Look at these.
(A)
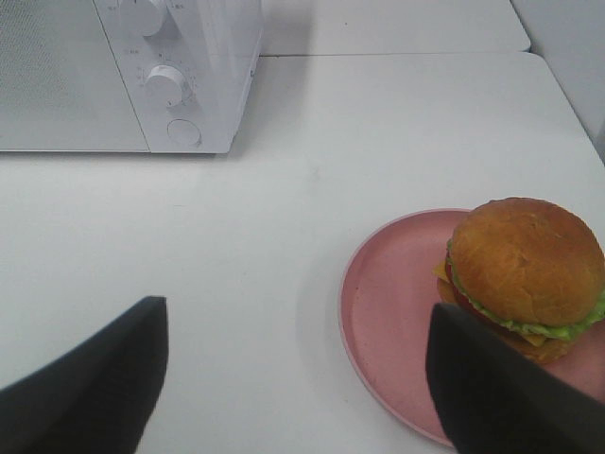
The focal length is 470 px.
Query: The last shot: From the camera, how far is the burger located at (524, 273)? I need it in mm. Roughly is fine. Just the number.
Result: 290
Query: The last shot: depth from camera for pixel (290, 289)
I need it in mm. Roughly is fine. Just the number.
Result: 412
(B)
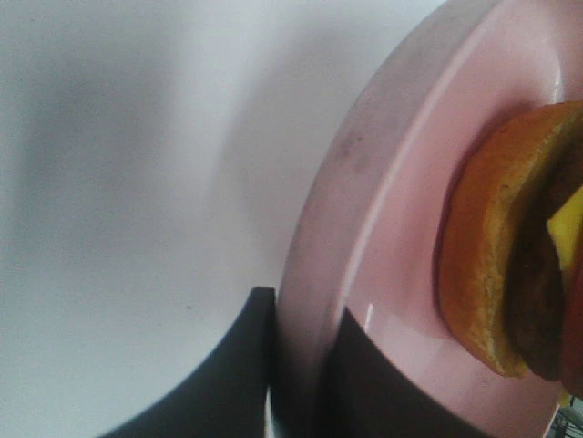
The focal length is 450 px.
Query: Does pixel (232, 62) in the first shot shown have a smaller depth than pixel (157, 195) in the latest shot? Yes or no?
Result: No
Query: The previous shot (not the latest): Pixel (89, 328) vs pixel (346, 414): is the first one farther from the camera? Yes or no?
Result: Yes
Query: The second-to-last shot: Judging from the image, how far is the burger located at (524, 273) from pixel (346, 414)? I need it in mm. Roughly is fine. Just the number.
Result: 155
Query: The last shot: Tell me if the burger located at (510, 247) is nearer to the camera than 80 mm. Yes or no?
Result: No
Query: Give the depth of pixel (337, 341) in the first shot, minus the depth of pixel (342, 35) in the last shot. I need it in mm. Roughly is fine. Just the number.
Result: 163
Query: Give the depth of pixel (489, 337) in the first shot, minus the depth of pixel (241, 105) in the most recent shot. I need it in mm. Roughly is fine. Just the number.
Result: -81
